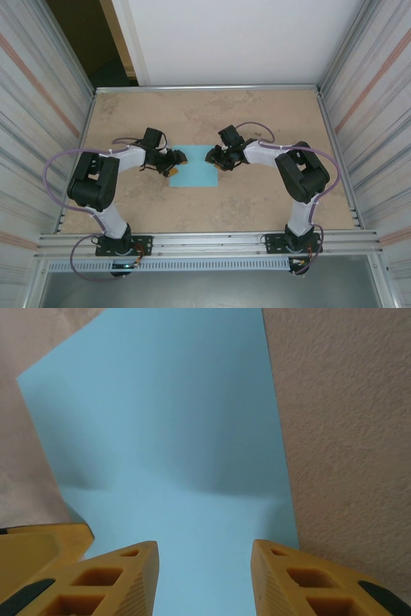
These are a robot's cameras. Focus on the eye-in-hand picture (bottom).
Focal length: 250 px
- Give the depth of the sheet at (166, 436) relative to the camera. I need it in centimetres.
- 11.3 cm
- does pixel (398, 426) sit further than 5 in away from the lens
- no
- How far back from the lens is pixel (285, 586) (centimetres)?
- 6.1 cm
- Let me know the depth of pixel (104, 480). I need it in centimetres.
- 16.1 cm
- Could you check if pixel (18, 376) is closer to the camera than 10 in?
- yes
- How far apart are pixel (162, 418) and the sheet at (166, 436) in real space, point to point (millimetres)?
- 8 mm
